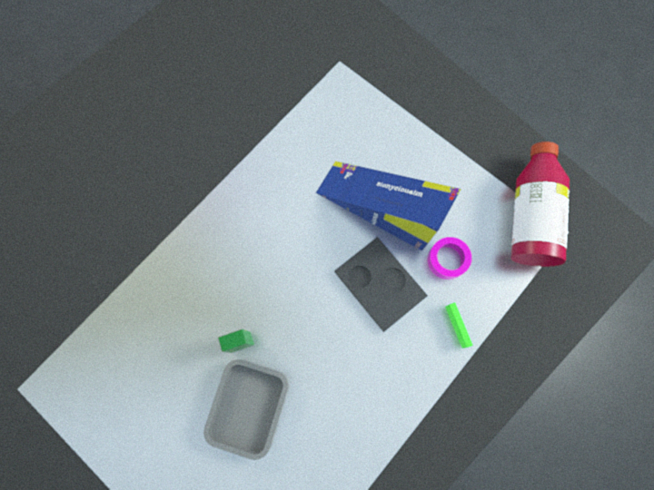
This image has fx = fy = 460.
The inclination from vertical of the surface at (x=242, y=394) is 90°.
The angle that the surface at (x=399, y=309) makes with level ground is 0°.
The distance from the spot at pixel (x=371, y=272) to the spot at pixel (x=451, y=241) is 10.1 cm.
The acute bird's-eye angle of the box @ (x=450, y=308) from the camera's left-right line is 71°.
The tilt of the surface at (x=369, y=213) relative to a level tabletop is 89°.
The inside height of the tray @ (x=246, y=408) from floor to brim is 1.3 cm.
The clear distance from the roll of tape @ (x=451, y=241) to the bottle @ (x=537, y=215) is 4.4 cm.
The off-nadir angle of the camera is 14°.
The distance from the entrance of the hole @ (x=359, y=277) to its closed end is 0.6 cm.
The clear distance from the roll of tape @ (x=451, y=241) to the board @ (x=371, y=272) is 2.5 cm.
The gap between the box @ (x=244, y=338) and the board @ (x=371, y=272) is 12.1 cm.
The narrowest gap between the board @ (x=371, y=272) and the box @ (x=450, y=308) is 2.3 cm.
